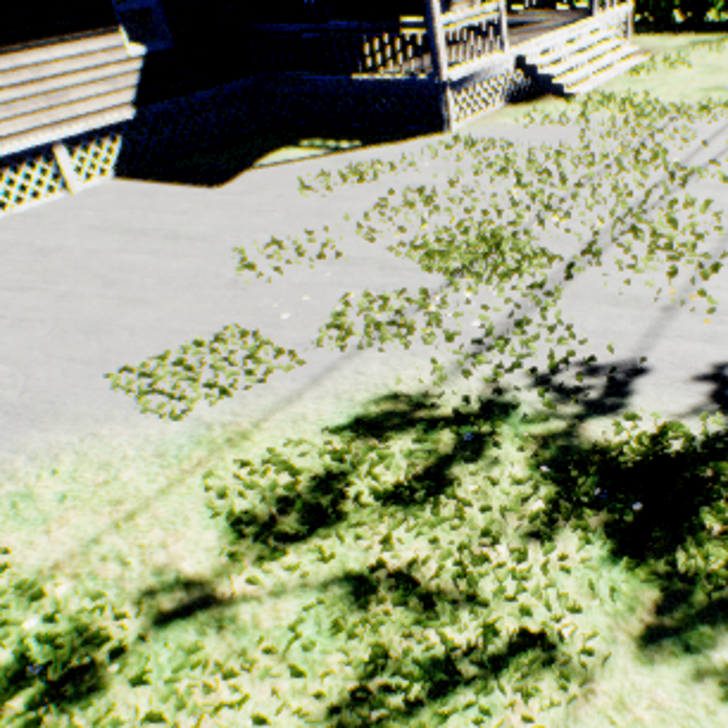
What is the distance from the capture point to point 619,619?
432 cm

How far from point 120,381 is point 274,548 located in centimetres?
353

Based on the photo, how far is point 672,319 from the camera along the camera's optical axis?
7362 millimetres

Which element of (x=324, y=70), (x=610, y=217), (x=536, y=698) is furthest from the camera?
(x=324, y=70)

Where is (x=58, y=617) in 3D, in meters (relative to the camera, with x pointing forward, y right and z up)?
(5.48, -1.95, -1.69)

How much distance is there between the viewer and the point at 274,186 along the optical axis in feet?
45.8

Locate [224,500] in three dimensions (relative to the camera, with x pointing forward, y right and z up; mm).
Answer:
(6230, -1018, -1080)

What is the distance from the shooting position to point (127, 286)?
1077 centimetres

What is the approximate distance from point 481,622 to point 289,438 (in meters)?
2.78

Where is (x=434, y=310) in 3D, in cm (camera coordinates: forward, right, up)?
(845, 83, 58)

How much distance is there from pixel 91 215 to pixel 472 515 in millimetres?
10663

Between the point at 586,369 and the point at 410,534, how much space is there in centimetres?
253

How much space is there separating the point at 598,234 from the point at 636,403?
4.02 meters

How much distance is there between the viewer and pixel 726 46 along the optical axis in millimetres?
20023

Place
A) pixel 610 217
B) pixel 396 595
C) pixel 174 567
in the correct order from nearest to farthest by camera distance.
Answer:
pixel 396 595 < pixel 174 567 < pixel 610 217

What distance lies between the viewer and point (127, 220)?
44.2ft

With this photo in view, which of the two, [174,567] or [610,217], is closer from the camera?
[174,567]

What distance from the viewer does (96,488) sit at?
6.74m

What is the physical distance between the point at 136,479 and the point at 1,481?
1214 millimetres

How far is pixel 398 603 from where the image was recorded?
190 inches

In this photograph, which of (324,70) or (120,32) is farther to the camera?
(324,70)

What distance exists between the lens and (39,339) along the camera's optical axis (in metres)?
9.72
